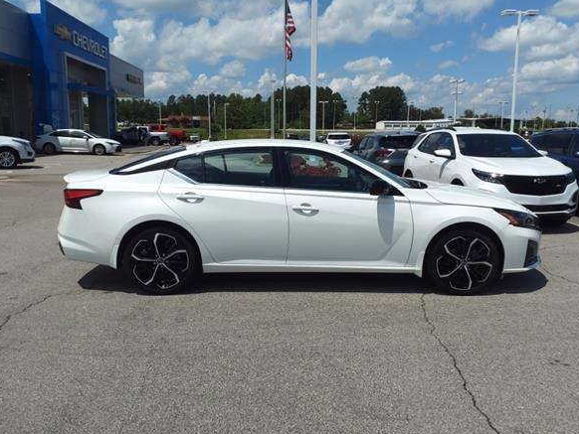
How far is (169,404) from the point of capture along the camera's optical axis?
3.32 metres

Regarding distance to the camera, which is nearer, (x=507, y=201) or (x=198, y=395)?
(x=198, y=395)

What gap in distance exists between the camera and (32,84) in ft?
115

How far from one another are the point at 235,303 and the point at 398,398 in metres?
2.21

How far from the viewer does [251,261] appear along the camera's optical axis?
209 inches

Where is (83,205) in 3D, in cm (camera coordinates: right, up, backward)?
(-210, 12, -540)

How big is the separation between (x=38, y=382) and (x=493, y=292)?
14.1ft

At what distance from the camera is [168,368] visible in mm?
3798

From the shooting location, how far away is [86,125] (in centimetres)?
5415

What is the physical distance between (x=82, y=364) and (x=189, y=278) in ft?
5.39

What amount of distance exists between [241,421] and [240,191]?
2.63 m

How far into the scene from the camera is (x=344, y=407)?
10.6ft

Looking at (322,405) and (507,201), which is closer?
(322,405)

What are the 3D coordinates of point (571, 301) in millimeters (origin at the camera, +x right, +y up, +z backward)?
(2795, -838, -5185)

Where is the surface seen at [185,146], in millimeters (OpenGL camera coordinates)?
(-1157, 787, -5886)

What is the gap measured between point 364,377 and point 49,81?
119ft

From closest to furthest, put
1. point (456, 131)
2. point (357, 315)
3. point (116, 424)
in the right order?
point (116, 424) < point (357, 315) < point (456, 131)

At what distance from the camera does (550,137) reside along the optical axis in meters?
11.3

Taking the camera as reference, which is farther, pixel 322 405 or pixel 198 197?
pixel 198 197

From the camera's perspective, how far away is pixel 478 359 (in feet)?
12.7

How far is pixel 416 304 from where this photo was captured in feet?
16.7

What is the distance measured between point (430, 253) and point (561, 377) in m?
1.91

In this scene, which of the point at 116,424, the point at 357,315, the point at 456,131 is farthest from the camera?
the point at 456,131
